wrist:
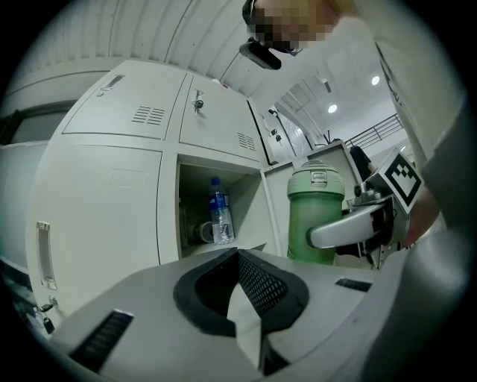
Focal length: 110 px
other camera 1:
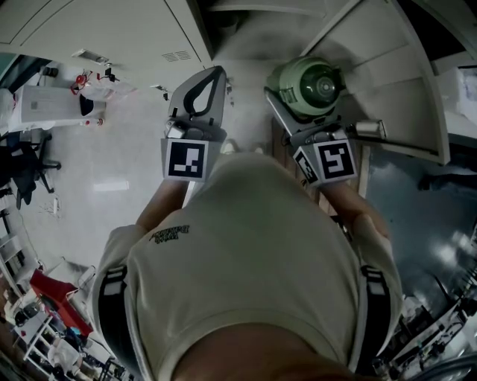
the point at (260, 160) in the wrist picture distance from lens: 36 centimetres.
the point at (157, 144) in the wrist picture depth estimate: 18 centimetres.
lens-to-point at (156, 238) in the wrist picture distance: 14 centimetres.
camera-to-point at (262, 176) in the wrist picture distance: 34 centimetres.
